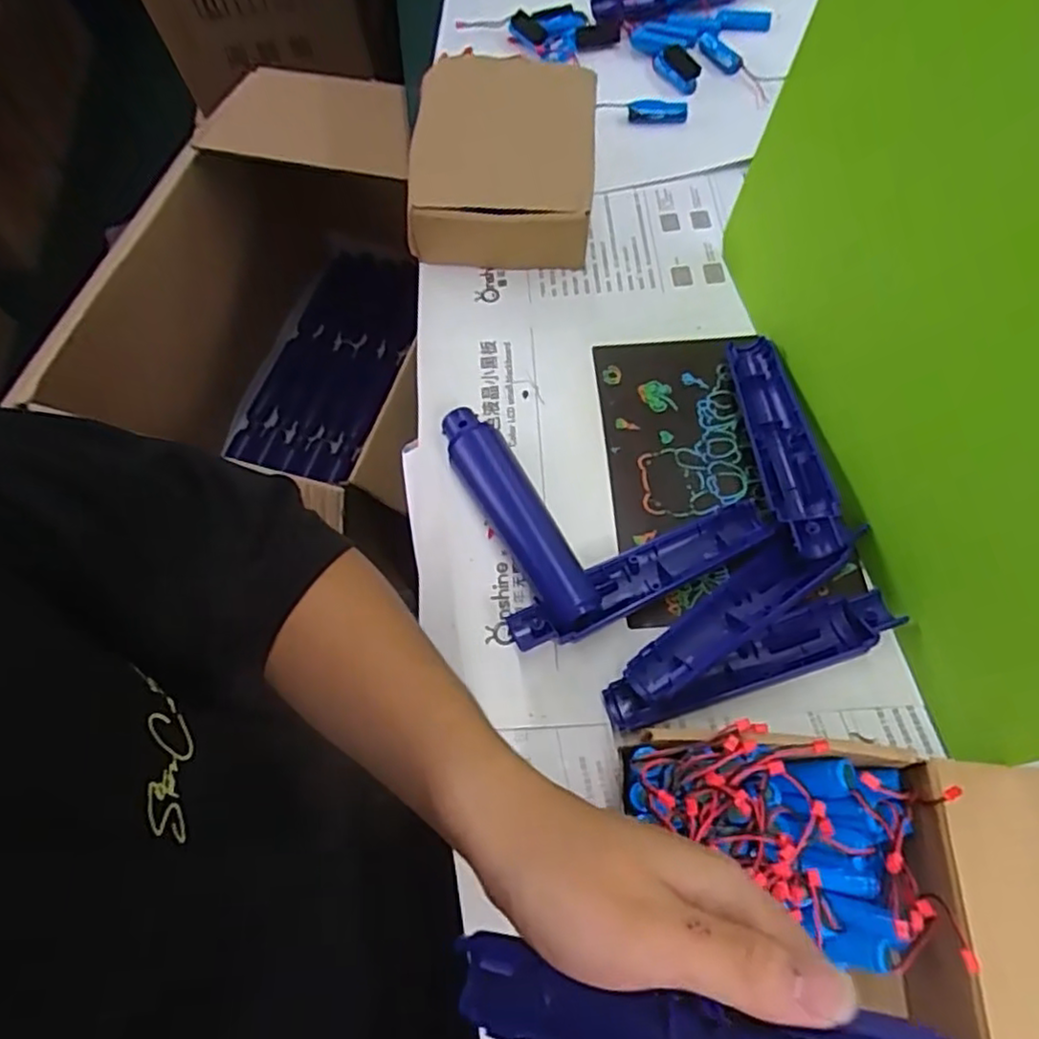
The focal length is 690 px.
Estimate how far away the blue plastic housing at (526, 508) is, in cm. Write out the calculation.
Edge pixels: (451, 411), (585, 625)
Actual span ~ 15.9 cm
Apparent span = sqrt((585 - 451)**2 + (625 - 411)**2) = 252 px
Distance from the camera = focal length * actual span / apparent span = 690 * 15.9 / 252 = 43.5 cm
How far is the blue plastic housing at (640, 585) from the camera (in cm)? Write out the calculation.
Edge pixels: (510, 639), (769, 514)
Actual span ~ 17.3 cm
Apparent span = sqrt((769 - 510)**2 + (639 - 514)**2) = 288 px
Distance from the camera = focal length * actual span / apparent span = 690 * 17.3 / 288 = 41.4 cm
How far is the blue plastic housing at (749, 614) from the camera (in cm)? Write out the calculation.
Edge pixels: (642, 699), (850, 533)
Actual span ~ 15.2 cm
Apparent span = sqrt((850 - 642)**2 + (699 - 533)**2) = 266 px
Distance from the camera = focal length * actual span / apparent span = 690 * 15.2 / 266 = 39.4 cm
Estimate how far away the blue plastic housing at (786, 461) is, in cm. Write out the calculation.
Edge pixels: (737, 343), (826, 557)
Actual span ~ 15.0 cm
Apparent span = sqrt((826 - 737)**2 + (557 - 343)**2) = 232 px
Distance from the camera = focal length * actual span / apparent span = 690 * 15.0 / 232 = 44.6 cm
